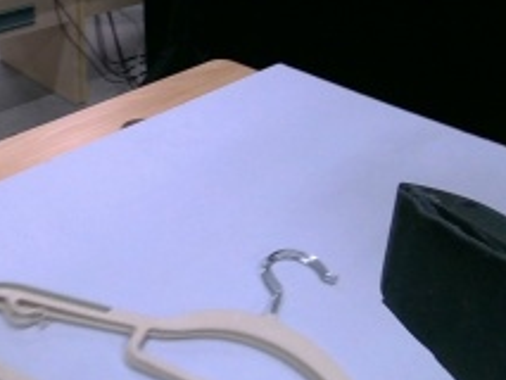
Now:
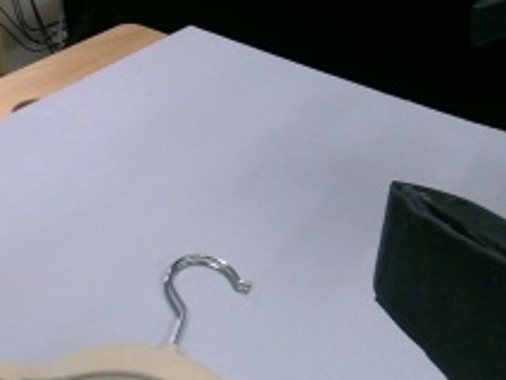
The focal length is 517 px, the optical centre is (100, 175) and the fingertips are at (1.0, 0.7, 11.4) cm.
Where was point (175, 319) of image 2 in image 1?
[271, 298]
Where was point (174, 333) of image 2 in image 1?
[271, 308]
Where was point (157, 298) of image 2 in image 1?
[257, 280]
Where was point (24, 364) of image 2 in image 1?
[152, 317]
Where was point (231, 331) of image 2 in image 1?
[321, 311]
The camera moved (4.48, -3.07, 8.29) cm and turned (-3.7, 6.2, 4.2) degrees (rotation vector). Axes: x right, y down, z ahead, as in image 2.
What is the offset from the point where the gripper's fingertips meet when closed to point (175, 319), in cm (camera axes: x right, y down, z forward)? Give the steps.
Match in image 1: (271, 298)
Lens distortion: small
Corrected for the turn = (271, 298) rotated by (3.7, -6.2, -4.2) degrees = (216, 250)
Parallax in y = 250 - 319 = -69 px
Pixels from centre = 250 - 175 = 75 px
Depth = (focal length × move down - pixels from centre × move ahead) / parallax = (517 × (-3.07) - 75 × 8.29) / (-69) = (-1587.19 - 621.75) / (-69) = -2208.94 / (-69) = 32.0 cm
Right of the camera = (x - centre x) × depth / focal length = (175 - 100) × 32.0 / 517 = 4.6 cm
Down from the camera = (y - centre y) × depth / focal length = (319 - 175) × 32.0 / 517 = 8.9 cm
Offset = (right, down, depth) - fingertips = (4.6, 8.9, 32.0) - (1.0, 0.7, 11.4) = (3.6, 8.2, 20.6) cm
Would closing now pinch that exact spot? no
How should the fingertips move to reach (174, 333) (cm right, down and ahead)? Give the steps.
Match in image 1: (271, 308)
Lens distortion: small
Corrected for the turn = (271, 308) rotated by (3.7, -6.2, -4.2) degrees = (217, 259)
Parallax in y = 259 - 333 = -74 px
Pixels from centre = 259 - 175 = 84 px
Depth = (focal length × move down - pixels from centre × move ahead) / parallax = (517 × (-3.07) - 84 × 8.29) / (-74) = (-1587.19 - 696.36) / (-74) = -2283.55 / (-74) = 30.9 cm
Right of the camera = (x - centre x) × depth / focal length = (174 - 100) × 30.9 / 517 = 4.4 cm
Down from the camera = (y - centre y) × depth / focal length = (333 - 175) × 30.9 / 517 = 9.4 cm
Offset = (right, down, depth) - fingertips = (4.4, 9.4, 30.9) - (1.0, 0.7, 11.4) = (3.4, 8.7, 19.5) cm
Would closing now pinch that exact spot? no
